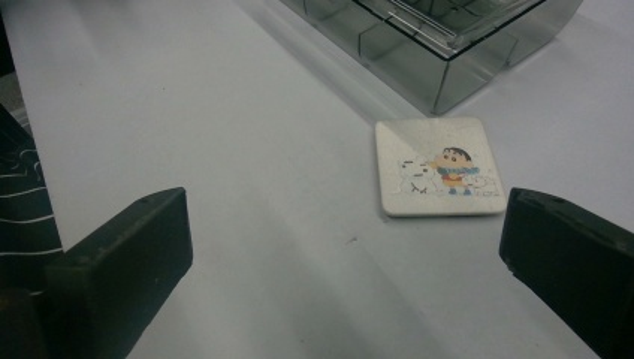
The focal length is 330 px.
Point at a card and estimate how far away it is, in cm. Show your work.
Pixel: (438, 177)
Opposite edges: (379, 170), (495, 164)
Span in the image = sqrt((495 - 379)**2 + (170 - 164)**2) = 116 px
Real span ~ 5.8 cm
Distance = focal length * real span / span in the image = 330 * 5.8 / 116 = 16.5 cm
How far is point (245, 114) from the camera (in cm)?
20.1
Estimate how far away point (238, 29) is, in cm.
24.7
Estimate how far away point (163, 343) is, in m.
0.14
